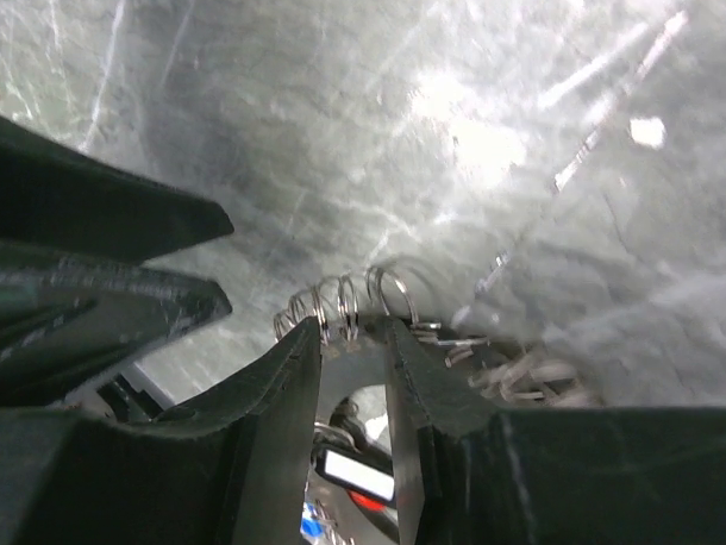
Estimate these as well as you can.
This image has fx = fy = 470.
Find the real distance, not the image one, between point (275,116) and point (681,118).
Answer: Roughly 11.2 centimeters.
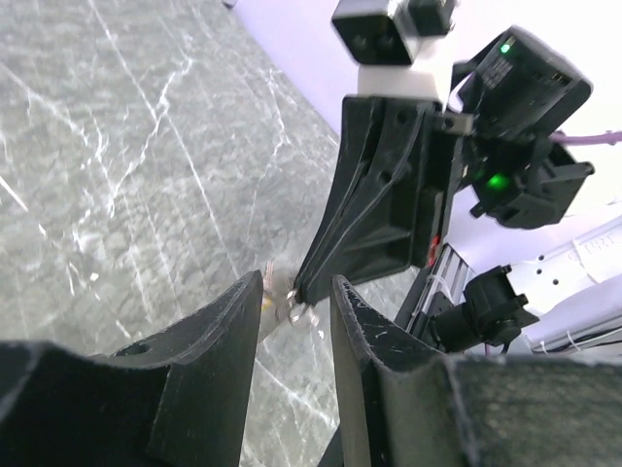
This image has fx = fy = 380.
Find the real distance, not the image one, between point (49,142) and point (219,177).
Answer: Roughly 18.4 centimeters.
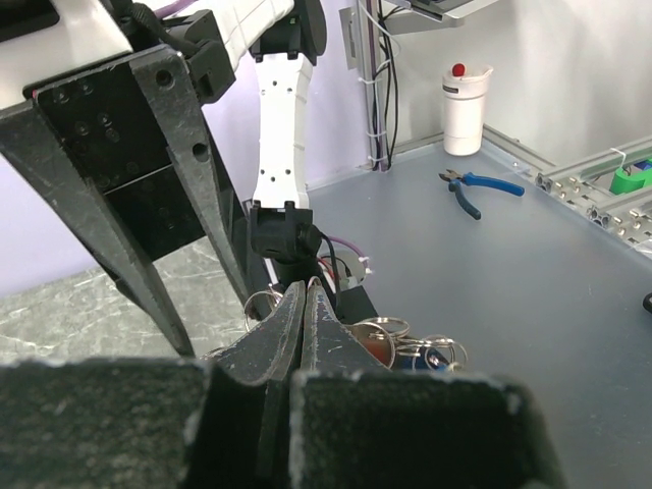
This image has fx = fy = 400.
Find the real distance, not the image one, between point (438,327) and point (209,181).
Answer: Roughly 41.5 centimeters.
